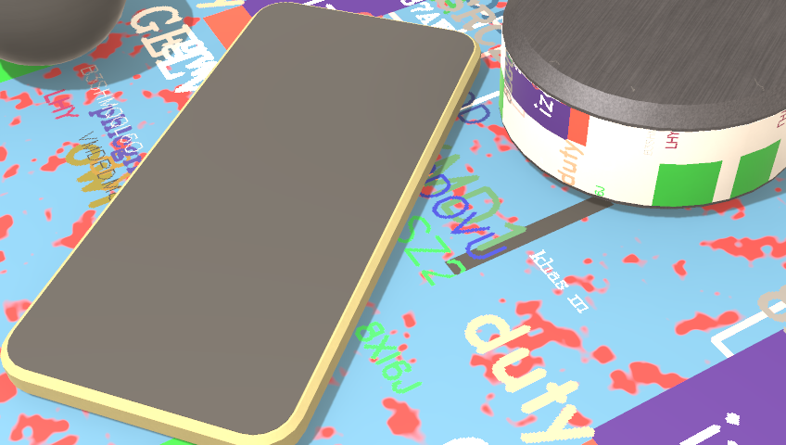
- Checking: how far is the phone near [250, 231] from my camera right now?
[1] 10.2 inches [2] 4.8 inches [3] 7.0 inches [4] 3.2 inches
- [1]
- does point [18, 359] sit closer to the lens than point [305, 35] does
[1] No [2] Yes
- [2]
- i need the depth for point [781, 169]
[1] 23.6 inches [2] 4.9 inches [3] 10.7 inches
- [3]
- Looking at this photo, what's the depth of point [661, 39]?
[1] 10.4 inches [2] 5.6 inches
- [1]
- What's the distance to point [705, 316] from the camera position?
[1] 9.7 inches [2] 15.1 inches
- [1]
